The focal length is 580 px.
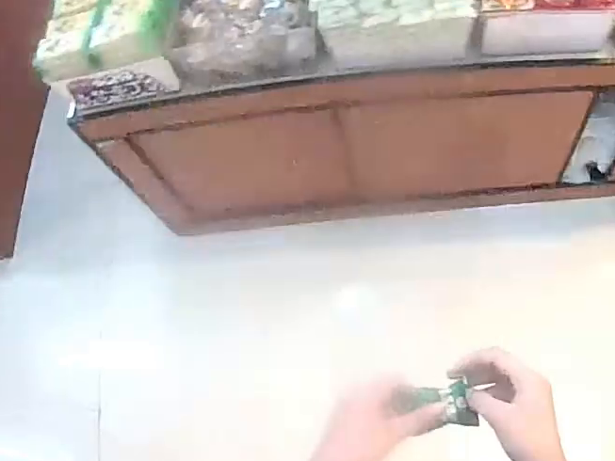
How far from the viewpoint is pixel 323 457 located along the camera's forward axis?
1.590 ft

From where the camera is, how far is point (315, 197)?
4.783 feet

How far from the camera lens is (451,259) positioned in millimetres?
1714

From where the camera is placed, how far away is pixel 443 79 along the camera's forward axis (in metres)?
1.183

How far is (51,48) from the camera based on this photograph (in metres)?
1.068

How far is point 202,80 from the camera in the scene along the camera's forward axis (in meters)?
1.170

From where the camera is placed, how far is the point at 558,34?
1.017 m

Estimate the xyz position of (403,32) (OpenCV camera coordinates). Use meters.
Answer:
(0.174, -0.374, 1.035)

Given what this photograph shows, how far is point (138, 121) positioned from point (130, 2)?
0.294 meters

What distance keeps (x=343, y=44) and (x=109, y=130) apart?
617 mm

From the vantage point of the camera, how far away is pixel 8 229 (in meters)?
1.953

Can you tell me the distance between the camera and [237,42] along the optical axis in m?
1.111

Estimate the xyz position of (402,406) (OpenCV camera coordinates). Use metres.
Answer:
(0.084, 0.161, 0.506)

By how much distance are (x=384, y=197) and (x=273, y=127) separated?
35.7 cm

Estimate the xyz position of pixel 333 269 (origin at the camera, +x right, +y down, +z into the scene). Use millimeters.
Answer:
(74, 113, 1673)
